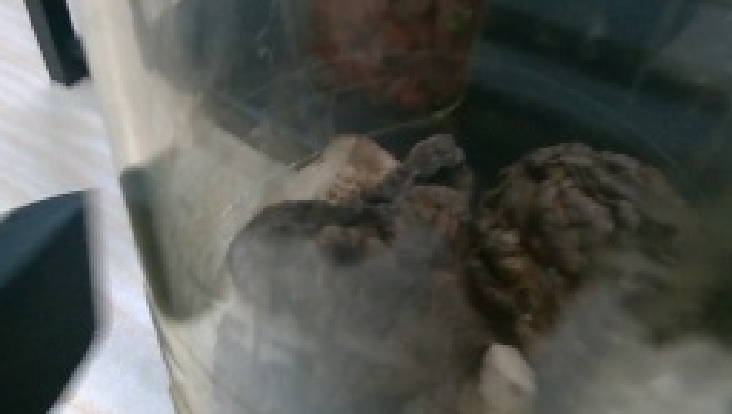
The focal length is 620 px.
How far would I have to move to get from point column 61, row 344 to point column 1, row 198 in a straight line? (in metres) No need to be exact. Roughly 0.13 metres.
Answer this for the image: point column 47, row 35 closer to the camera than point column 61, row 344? no
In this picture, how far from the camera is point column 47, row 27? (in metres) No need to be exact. About 0.20 metres from the camera.
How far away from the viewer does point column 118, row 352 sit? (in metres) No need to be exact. Looks like 0.15 metres.
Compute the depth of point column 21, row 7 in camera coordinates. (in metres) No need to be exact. Depth: 0.25 metres.
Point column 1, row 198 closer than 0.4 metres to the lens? yes
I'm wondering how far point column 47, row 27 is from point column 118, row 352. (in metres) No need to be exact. Around 0.12 metres, point to point.
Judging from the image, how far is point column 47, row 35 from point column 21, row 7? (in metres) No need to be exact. 0.07 metres or so.
